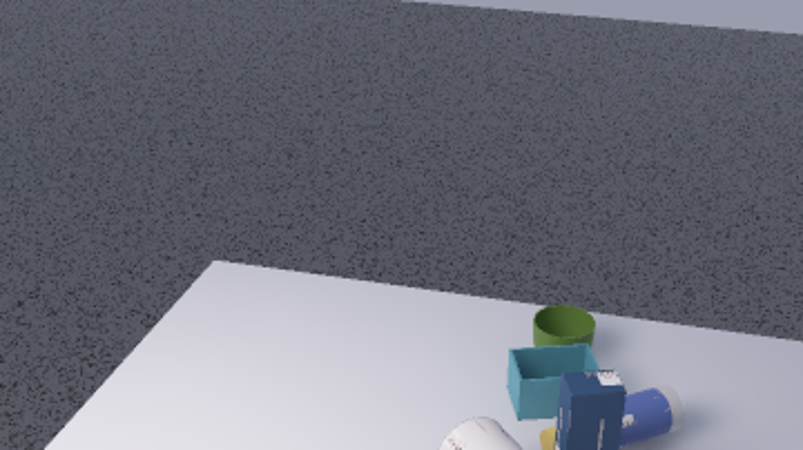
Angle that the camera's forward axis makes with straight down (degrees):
63
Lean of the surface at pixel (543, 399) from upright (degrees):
0
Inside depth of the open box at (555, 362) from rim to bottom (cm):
4.9
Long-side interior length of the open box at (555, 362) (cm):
8.2
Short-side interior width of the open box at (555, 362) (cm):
5.5
